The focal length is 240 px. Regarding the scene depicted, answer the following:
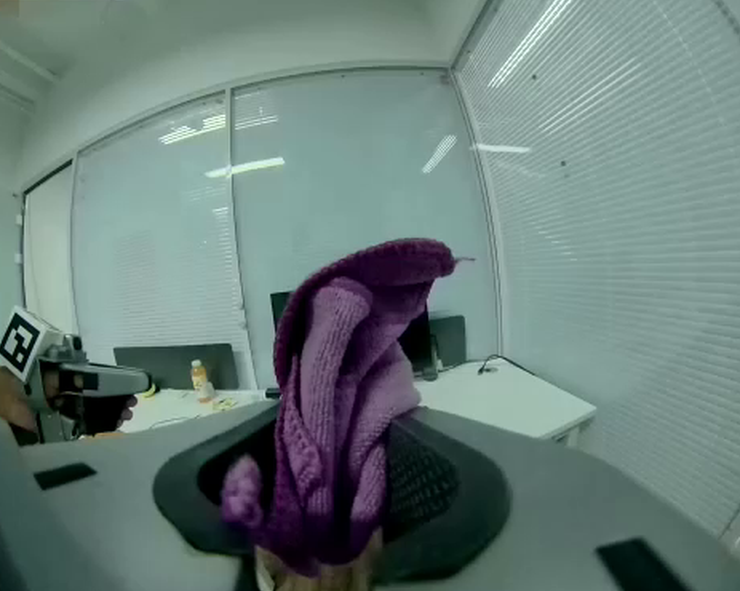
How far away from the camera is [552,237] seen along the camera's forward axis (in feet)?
2.748

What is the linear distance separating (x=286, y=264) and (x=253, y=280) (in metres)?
0.182

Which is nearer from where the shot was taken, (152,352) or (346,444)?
(346,444)

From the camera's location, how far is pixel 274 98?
1015mm

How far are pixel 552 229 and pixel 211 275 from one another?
1.502 m

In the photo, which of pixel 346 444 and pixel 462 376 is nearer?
pixel 346 444

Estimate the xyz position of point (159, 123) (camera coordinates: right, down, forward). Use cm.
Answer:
(-122.5, -103.9, 91.5)

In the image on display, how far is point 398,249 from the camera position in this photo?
9.1 centimetres

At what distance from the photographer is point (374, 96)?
109.0 cm

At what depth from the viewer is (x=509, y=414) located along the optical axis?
0.730 m

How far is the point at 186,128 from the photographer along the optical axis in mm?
949

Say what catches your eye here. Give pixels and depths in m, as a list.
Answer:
- cloth [342,396]: 0.084 m

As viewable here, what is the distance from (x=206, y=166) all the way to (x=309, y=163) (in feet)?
1.811

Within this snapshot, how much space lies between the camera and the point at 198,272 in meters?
1.010

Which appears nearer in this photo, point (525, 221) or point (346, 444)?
point (346, 444)

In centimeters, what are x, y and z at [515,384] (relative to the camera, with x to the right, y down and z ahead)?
(60.6, 36.4, 91.9)

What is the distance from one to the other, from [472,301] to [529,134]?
797mm

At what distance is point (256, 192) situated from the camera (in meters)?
1.036
